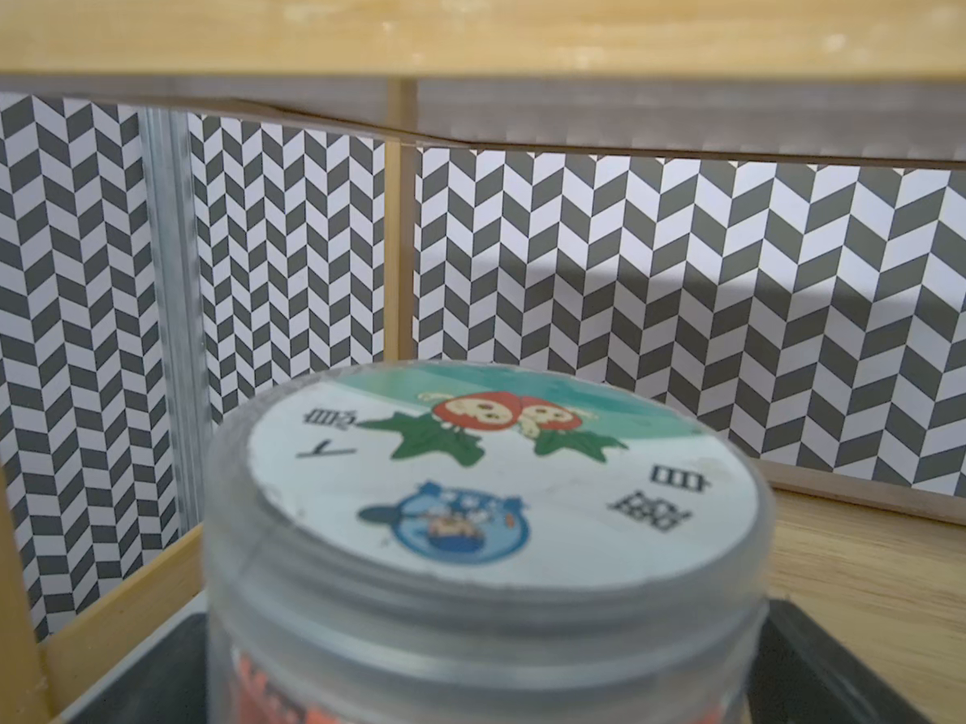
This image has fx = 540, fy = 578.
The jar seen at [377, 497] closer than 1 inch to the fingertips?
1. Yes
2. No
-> 2
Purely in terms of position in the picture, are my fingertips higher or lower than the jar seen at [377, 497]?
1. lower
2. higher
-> 1
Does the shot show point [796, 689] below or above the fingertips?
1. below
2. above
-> 1
